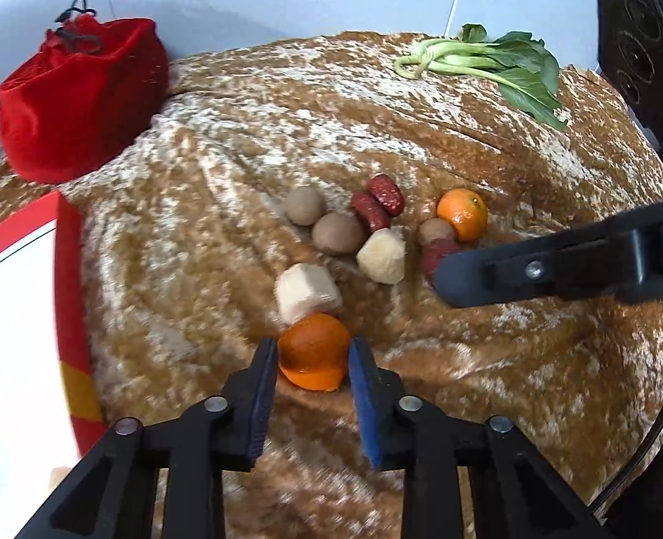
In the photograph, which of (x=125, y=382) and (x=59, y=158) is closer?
(x=125, y=382)

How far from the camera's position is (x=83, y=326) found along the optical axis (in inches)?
4.83

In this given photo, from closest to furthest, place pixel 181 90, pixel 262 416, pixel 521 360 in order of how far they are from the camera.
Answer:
pixel 262 416, pixel 521 360, pixel 181 90

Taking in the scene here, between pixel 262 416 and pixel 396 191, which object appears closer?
pixel 262 416

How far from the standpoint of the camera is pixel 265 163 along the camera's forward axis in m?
0.19

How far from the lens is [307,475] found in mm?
110

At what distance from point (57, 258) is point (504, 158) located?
11.78 inches

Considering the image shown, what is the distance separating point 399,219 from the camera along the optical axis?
0.599 feet

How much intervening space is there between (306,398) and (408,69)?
1.037 feet

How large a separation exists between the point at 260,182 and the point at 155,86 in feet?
0.44

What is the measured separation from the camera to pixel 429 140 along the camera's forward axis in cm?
20.2

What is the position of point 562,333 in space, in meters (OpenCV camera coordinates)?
(0.142, 0.039, 0.144)

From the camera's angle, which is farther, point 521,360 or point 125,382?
point 521,360

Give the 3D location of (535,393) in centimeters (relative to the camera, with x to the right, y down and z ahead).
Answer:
(11.6, 6.9, 13.3)

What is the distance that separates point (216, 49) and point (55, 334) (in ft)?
1.04

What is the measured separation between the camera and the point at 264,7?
0.751ft

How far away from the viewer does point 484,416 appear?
0.13m

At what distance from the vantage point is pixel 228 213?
168 mm

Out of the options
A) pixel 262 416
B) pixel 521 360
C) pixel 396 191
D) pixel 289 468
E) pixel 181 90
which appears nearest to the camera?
pixel 262 416

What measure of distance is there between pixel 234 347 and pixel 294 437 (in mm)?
51

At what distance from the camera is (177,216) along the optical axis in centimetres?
16.3

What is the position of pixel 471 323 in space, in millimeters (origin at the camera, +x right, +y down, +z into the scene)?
(79, 30, 156)

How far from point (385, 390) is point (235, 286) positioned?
9.5 cm
